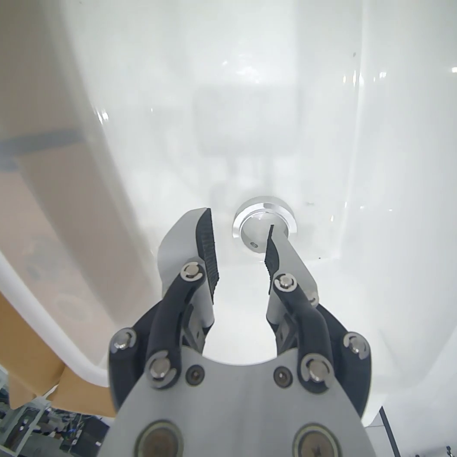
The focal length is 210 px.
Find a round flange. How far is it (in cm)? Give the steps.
Pixel: (254, 218)
Endpoints: (236, 238), (288, 206)
Apparent span = sqrt((288 - 236)^2 + (238 - 206)^2) = 61 px
Real span ≈ 4.6 cm
Distance from the camera = focal length * real span / apparent span = 210 * 4.6 / 61 = 15.8 cm
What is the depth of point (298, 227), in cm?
16.8
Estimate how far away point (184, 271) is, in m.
0.09
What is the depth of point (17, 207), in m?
0.09
